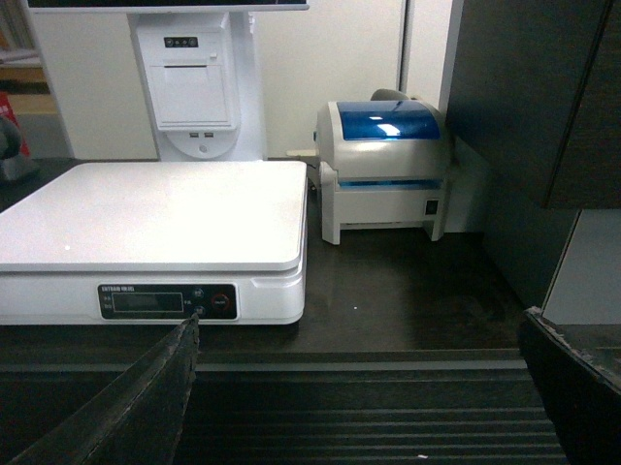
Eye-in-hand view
depth of pixel column 469, row 233 Answer: 58.4 centimeters
Does pixel column 601, row 132 lie beyond 43 centimeters of the camera? Answer: Nope
Estimate how far from the lens pixel column 184, row 340 is. Answer: 9.2 centimeters
Check whether the distance from the camera to pixel column 504, row 265 is below 20 centimeters. Answer: Nope
